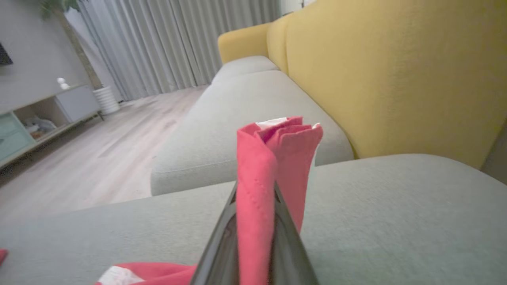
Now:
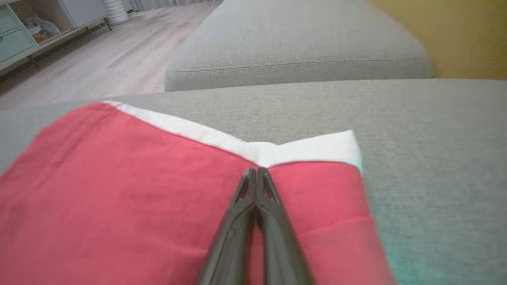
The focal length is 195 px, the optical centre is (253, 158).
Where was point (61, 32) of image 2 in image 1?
[57, 127]
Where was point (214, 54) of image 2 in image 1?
[188, 157]
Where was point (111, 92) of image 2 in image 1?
[103, 180]
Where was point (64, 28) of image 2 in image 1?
[60, 124]
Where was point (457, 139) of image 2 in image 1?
[323, 223]
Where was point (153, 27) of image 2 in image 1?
[142, 115]
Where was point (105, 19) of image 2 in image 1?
[98, 111]
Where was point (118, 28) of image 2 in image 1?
[110, 117]
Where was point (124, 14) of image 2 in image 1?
[115, 105]
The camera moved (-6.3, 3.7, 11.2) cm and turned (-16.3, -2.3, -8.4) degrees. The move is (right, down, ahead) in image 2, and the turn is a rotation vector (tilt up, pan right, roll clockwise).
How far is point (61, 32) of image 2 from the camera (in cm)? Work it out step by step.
Same point in image 1: (57, 127)
Lens distortion: too large to triangulate
Depth ~ 180.4 cm
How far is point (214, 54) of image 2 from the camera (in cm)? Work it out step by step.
Same point in image 1: (188, 157)
Lens distortion: small
With the camera's turn undone = (188, 157) rotated by (16.3, 2.3, 8.4) degrees = (199, 91)
Disparity in y = 91 - 54 = 37 px
Pixels from centre = 91 - 158 = -67 px
Depth = (focal length * move down - pixels from centre * move ahead) / disparity = (195 * 3.7 - (-67) * 11.2) / 37 = (721.5 - (-750.4)) / 37 = 1471.9 / 37 = 39.8 cm
